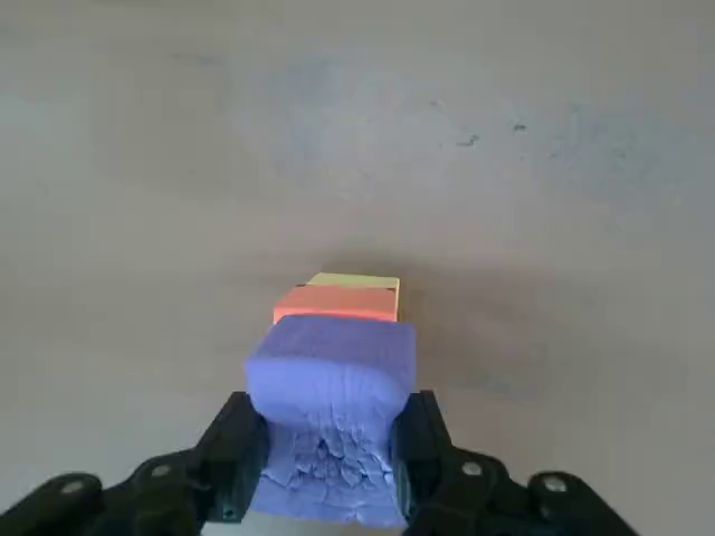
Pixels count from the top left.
**Question:** Tell me how far into the scene point x=482, y=444 sits, measured from the camera. A rough figure will do.
**Answer:** 13 inches

**Question:** So how far away from us is point x=677, y=503 in this picture? A rough figure will do.
**Answer:** 13 inches

**Question:** From the camera's point of view, is point x=94, y=441 or point x=641, y=132 farther away?
**Answer:** point x=94, y=441

**Question:** What's the range from the camera to point x=160, y=441? A rough figure will do.
**Answer:** 15 inches

